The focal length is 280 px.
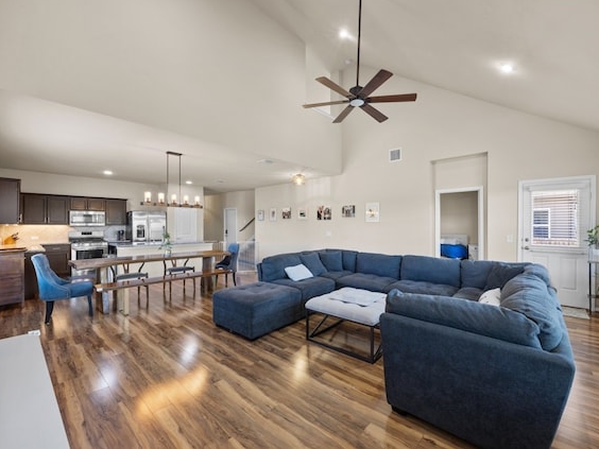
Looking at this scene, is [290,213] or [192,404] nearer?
[192,404]

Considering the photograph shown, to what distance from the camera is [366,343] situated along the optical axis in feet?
11.0

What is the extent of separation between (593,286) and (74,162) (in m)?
9.65

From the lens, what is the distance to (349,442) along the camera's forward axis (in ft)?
6.13

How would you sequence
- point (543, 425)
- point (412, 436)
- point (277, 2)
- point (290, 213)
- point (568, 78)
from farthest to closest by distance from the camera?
point (290, 213) → point (277, 2) → point (568, 78) → point (412, 436) → point (543, 425)

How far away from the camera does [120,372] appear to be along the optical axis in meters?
2.83

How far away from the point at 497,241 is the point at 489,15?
3912mm

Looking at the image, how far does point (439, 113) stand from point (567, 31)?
361 centimetres

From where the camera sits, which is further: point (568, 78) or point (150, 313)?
point (150, 313)

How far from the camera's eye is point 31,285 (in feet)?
18.9

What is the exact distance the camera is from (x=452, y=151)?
5.61 meters

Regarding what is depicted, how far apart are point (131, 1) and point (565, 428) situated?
20.1 feet

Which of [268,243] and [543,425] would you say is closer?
[543,425]

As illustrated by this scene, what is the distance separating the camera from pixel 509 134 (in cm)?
494

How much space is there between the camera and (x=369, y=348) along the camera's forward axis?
322 cm

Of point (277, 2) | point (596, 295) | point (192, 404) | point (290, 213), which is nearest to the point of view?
point (192, 404)

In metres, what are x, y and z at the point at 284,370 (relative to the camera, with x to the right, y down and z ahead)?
(-0.14, 1.45, 2.78)

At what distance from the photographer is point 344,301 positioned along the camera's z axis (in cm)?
339

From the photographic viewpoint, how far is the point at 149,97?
379 cm

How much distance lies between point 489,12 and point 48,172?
9057mm

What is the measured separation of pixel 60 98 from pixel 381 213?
591cm

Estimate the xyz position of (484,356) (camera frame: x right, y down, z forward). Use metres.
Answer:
(1.14, 0.80, 1.66)

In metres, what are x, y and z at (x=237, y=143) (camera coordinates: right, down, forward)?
(-1.03, -1.36, 4.78)
